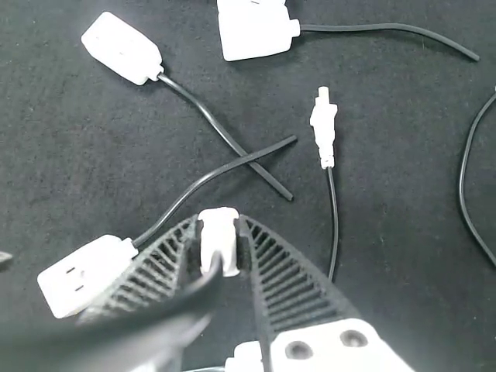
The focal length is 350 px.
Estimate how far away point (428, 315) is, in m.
0.204
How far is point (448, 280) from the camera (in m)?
0.209
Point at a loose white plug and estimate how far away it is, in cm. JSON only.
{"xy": [323, 125], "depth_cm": 22.6}
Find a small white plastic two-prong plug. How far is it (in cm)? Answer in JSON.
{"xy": [218, 244], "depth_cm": 12.2}
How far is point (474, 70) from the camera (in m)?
0.244
